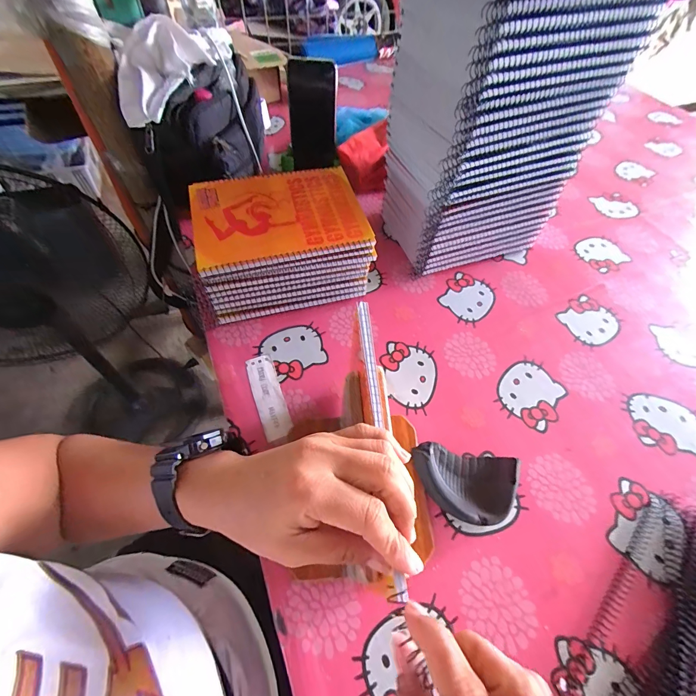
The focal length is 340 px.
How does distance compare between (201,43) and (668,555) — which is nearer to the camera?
(668,555)

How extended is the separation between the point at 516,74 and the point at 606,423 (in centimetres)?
37.1

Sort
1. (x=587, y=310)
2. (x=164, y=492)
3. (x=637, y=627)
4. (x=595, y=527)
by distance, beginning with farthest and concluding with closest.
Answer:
(x=587, y=310)
(x=595, y=527)
(x=637, y=627)
(x=164, y=492)

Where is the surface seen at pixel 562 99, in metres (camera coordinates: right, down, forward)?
(0.223, -0.258, 0.357)

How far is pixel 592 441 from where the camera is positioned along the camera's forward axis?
382 mm

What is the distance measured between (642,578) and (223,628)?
389mm

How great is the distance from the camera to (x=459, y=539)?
32.7cm

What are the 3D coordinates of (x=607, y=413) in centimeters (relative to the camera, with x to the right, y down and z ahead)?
(30.2, 7.6, 40.1)

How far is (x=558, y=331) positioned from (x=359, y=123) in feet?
1.762

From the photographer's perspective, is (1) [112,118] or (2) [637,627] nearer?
(2) [637,627]

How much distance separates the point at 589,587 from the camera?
1.010ft

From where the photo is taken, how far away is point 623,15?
30.9cm

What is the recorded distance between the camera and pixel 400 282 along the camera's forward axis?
1.667ft

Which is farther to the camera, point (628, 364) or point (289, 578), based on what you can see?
point (628, 364)

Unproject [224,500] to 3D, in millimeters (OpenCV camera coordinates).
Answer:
(-71, 88, 199)

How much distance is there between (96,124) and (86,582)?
556mm

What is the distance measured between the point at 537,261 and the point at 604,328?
0.446 ft

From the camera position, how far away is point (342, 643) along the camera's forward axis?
0.284 m

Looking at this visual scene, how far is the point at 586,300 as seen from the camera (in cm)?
49.4

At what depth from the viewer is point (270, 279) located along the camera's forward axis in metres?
0.408

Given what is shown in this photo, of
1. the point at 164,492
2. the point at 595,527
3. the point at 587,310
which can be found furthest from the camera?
the point at 587,310

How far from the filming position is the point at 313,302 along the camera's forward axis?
18.23 inches

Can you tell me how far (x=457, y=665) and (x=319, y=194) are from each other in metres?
0.444
